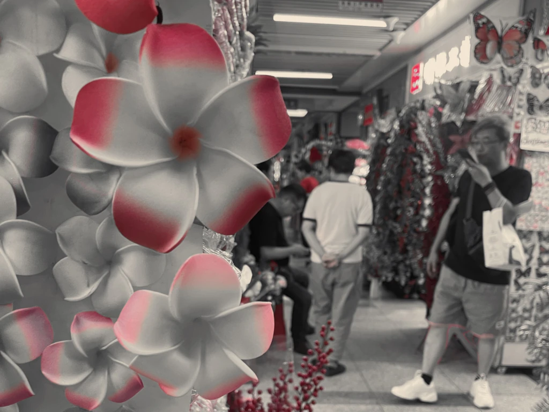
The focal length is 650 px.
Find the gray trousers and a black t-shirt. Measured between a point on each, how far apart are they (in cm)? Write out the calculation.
Gray trousers: pixel (336, 300), depth ≈ 441.4 cm
Black t-shirt: pixel (458, 249), depth ≈ 402.3 cm
Offset across the image ≈ 81.1 cm
Depth offset = 441.4 − 402.3 = 39.1 cm
Straight-line distance = √(offset across the image² + depth offset²) = √(81.1² + 39.1²) = 90.0 cm
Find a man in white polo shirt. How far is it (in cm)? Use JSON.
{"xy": [338, 249], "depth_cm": 431.9}
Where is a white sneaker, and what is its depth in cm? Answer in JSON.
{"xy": [416, 390], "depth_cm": 404.9}
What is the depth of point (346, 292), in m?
4.379
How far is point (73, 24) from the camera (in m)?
1.745
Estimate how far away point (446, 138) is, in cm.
454.7
